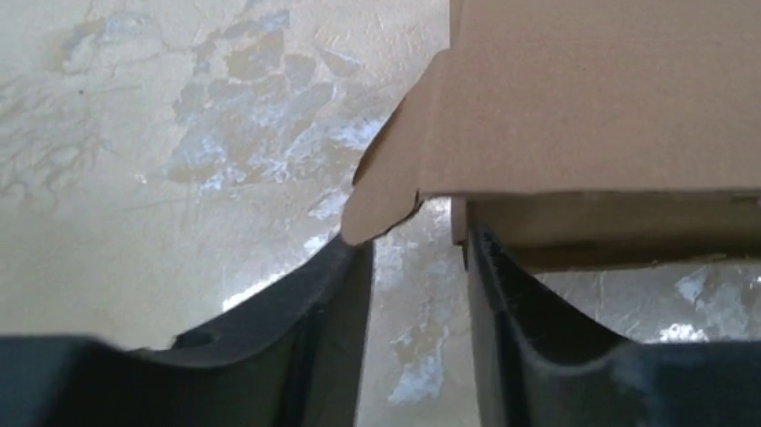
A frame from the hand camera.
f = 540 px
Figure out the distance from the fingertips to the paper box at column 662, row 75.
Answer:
approximately 8cm
